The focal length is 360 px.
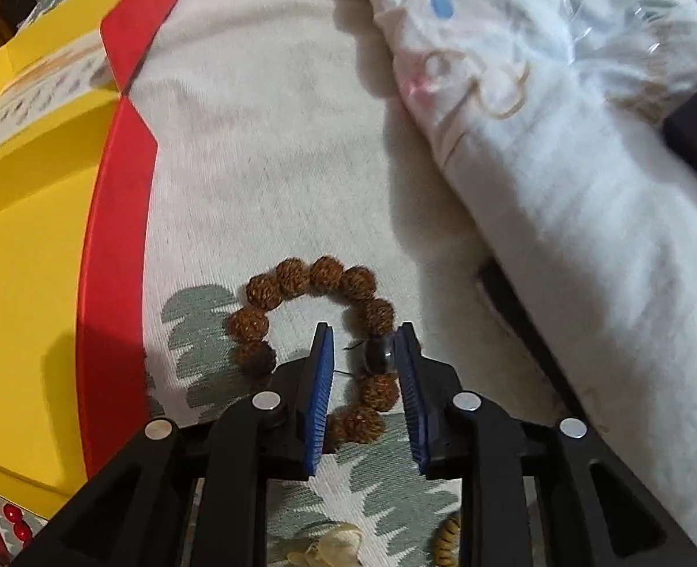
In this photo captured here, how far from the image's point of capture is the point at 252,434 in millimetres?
69

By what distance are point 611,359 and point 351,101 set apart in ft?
0.70

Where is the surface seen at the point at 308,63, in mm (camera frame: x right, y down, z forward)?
(-32, -163, 230)

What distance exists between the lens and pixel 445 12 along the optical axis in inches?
6.93

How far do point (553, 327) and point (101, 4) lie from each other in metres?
0.55

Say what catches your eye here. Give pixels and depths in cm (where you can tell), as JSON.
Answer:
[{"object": "rumpled quilt", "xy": [539, 105], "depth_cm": 14.5}, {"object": "brown rough-bead bracelet", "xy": [297, 278]}]

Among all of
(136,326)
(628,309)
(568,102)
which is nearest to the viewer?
(628,309)

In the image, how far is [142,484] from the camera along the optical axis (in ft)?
0.17

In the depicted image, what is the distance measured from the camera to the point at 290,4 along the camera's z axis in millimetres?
241

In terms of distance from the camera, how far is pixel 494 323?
0.632 feet

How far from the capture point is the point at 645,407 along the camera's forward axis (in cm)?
9.8

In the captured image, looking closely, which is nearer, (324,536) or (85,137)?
(324,536)

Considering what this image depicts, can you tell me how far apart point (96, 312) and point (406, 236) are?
171mm

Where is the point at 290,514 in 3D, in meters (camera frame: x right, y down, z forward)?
(-0.030, 0.121, 0.157)

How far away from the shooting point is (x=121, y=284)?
0.548 feet

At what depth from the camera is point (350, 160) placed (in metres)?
0.21

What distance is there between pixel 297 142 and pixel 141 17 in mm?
180

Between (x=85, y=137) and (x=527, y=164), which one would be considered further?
(x=85, y=137)
